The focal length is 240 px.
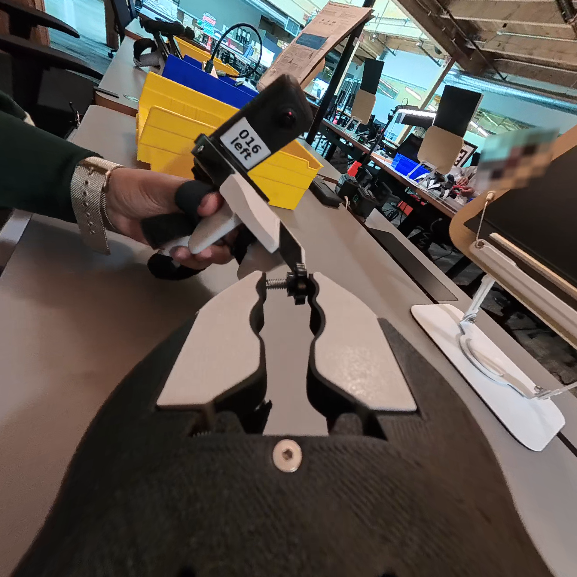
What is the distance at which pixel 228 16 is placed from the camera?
470.7cm

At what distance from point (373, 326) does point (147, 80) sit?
23.18 inches

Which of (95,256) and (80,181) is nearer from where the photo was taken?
(80,181)

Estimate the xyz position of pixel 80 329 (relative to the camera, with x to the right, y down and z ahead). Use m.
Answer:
(-0.157, 0.031, 0.184)

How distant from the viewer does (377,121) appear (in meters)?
4.718

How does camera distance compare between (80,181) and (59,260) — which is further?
(59,260)

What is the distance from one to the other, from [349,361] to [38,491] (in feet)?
0.566

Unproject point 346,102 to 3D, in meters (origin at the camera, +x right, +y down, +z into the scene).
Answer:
(0.804, -2.561, 3.330)

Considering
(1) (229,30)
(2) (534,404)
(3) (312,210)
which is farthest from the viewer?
(1) (229,30)

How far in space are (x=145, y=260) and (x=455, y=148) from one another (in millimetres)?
2067

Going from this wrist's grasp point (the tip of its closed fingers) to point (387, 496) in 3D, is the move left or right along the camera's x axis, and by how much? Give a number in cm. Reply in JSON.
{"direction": "right", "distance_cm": 1.9}

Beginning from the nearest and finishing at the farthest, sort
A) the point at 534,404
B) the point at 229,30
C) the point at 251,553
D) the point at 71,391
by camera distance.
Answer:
the point at 251,553 → the point at 71,391 → the point at 534,404 → the point at 229,30

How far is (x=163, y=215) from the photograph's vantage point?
0.192m

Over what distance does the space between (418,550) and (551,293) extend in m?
0.334

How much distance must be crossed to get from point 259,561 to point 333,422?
41 millimetres

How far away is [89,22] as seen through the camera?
3.905 meters

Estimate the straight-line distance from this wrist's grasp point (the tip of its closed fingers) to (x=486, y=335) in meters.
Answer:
0.503

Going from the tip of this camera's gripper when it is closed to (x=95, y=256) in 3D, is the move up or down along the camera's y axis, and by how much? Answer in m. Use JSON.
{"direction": "up", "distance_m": 0.024}

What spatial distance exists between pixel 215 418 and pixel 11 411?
0.163 metres

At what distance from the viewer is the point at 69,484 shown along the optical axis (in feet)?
0.160

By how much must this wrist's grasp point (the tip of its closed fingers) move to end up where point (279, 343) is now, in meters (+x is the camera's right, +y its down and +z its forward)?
(-0.009, 0.065, 0.105)

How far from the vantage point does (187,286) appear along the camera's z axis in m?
0.256

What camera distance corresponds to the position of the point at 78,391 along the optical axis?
0.157 m

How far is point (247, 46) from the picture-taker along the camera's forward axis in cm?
494.0

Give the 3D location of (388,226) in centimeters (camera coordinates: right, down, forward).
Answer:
(29.8, -18.6, 72.4)

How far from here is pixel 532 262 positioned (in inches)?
10.89

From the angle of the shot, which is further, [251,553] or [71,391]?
[71,391]
